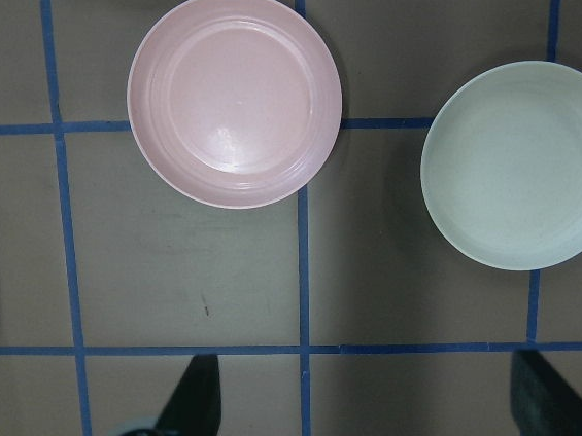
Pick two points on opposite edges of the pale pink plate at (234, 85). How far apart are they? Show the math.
Actual size ≈ 20.0 cm
Opposite edges: (128, 99), (340, 99)
Apparent size = 340 − 128 = 212 px
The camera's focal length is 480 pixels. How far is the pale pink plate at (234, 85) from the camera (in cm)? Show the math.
Distance = focal length × actual size ÷ apparent size = 480 × 20.0 ÷ 212 = 45.3 cm
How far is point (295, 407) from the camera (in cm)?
52.6
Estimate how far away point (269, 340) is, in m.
0.513
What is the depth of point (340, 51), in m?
0.466
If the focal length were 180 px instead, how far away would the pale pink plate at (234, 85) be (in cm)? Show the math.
Distance = focal length × actual size ÷ apparent size = 180 × 20.0 ÷ 212 = 17.0 cm
